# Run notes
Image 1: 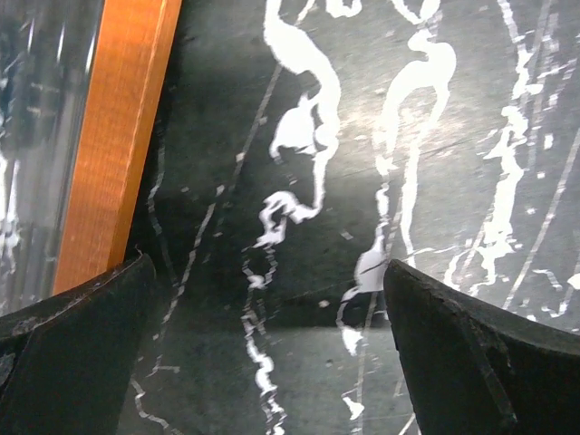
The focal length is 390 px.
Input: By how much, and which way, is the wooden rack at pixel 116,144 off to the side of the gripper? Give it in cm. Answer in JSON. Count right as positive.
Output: {"right_cm": -4.8}
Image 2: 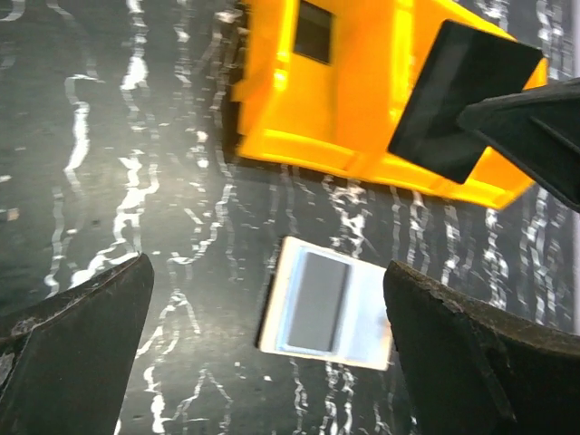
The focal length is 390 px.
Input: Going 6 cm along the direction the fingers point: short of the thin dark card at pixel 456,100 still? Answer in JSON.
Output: {"answer": true}
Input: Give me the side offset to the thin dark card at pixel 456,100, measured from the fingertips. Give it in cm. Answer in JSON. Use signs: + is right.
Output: {"right_cm": 10.9}
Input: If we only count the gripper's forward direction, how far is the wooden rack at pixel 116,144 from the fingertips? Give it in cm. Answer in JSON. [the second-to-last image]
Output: {"answer_cm": 1.8}
